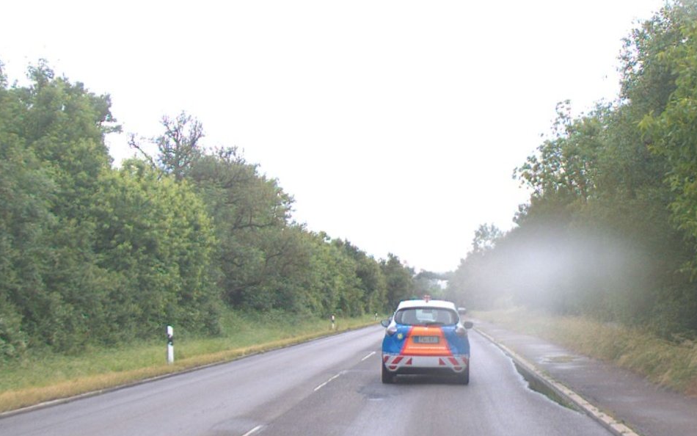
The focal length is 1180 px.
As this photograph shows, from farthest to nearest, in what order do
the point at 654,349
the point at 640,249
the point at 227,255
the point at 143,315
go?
the point at 227,255
the point at 143,315
the point at 640,249
the point at 654,349

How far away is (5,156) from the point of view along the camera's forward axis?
33803 mm

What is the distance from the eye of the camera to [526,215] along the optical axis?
3118 inches

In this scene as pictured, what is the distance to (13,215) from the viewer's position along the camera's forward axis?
33.1 metres

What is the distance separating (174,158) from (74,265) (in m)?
26.7

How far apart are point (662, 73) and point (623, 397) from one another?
396 inches

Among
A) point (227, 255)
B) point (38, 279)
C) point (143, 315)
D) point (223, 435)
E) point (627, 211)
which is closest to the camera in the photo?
point (223, 435)

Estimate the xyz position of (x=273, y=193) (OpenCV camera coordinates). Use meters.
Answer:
(-4.24, -1.33, 68.44)

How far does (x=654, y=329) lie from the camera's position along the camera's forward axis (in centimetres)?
2494

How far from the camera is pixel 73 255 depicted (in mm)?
36058

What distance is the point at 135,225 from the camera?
42765 millimetres

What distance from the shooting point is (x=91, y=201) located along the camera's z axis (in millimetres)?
43730

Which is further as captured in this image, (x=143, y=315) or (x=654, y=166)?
(x=143, y=315)

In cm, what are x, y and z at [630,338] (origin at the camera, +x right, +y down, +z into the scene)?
(620, 250, 2554)

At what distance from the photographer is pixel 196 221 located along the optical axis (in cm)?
4905

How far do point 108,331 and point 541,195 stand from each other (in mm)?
43534

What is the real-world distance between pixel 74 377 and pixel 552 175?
152 ft

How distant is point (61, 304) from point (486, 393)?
56.2ft

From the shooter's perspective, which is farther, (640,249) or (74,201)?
(74,201)

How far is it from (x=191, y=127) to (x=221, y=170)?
4.71 metres

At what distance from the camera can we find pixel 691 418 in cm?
1458

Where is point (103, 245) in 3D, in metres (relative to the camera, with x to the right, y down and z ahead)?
(-8.59, 0.95, 42.83)

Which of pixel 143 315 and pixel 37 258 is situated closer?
pixel 37 258
